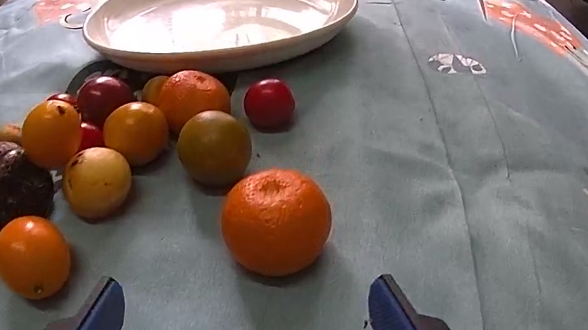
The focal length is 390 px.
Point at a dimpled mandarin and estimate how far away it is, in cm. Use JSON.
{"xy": [275, 221], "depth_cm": 14.4}
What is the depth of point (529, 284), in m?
0.133
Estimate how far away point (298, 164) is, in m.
0.211
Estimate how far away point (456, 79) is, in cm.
25.3
